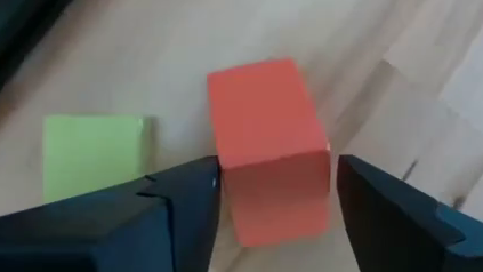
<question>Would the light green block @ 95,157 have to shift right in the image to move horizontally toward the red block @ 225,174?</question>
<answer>yes</answer>
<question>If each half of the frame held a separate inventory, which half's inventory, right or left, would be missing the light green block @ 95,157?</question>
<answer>right</answer>
